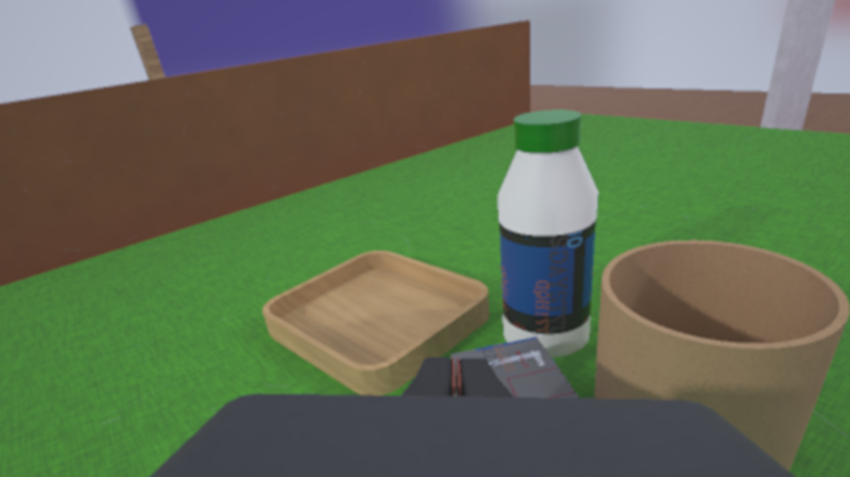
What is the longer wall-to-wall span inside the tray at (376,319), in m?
0.109
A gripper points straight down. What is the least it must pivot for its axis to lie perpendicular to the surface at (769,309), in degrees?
90
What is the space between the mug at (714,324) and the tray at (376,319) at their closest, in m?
0.083
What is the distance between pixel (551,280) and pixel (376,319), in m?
0.118
